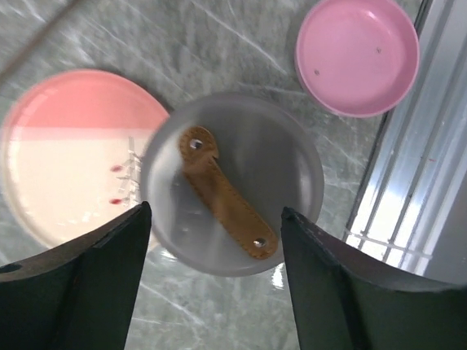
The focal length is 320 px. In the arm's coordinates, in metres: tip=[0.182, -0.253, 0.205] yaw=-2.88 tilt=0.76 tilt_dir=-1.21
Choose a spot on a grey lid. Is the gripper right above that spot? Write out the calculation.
Grey lid: at (270, 159)
Going straight down, the gripper lands at: (219, 205)
Offset right in the image ≈ 0.025 m
Offset up in the image ≈ 0.023 m
Image right, in the arm's axes = (cos(yaw), sin(yaw)) = (cos(-2.88), sin(-2.88)) = (-0.966, -0.259)
Image up, in the arm's axes = (-sin(yaw), cos(yaw)) = (0.259, -0.966)
Move = offset right × image right + offset up × image up = 0.025 × (-0.966, -0.259) + 0.023 × (0.259, -0.966) = (-0.018, -0.029) m
Goal = tip + move = (0.182, -0.253) + (-0.018, -0.029) = (0.164, -0.282) m
Length of the move = √((-0.018)² + (-0.029)²) = 0.034 m
Lined up (within 0.02 m)? 0.034 ≥ 0.02, so no
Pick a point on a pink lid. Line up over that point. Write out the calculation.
Pink lid: at (358, 44)
Going straight down, the gripper lands at: (219, 205)
Offset right in the image ≈ 0.110 m
Offset up in the image ≈ 0.123 m
Image right, in the arm's axes = (cos(yaw), sin(yaw)) = (cos(-2.88), sin(-2.88)) = (-0.966, -0.259)
Image up, in the arm's axes = (-sin(yaw), cos(yaw)) = (0.259, -0.966)
Move = offset right × image right + offset up × image up = 0.110 × (-0.966, -0.259) + 0.123 × (0.259, -0.966) = (-0.074, -0.147) m
Goal = tip + move = (0.182, -0.253) + (-0.074, -0.147) = (0.108, -0.400) m
Length of the move = √((-0.074)² + (-0.147)²) = 0.165 m
Lined up before the move (within 0.02 m)? 0.165 ≥ 0.02, so no
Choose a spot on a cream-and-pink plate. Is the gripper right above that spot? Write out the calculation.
Cream-and-pink plate: at (74, 137)
Going straight down, the gripper lands at: (219, 205)
Offset right in the image ≈ -0.178 m
Offset up in the image ≈ 0.032 m
Image right, in the arm's axes = (cos(yaw), sin(yaw)) = (cos(-2.88), sin(-2.88)) = (-0.966, -0.259)
Image up, in the arm's axes = (-sin(yaw), cos(yaw)) = (0.259, -0.966)
Move = offset right × image right + offset up × image up = -0.178 × (-0.966, -0.259) + 0.032 × (0.259, -0.966) = (0.180, 0.015) m
Goal = tip + move = (0.182, -0.253) + (0.180, 0.015) = (0.362, -0.238) m
Length of the move = √(0.180² + 0.015²) = 0.181 m
Lined up (within 0.02 m)? 0.181 ≥ 0.02, so no
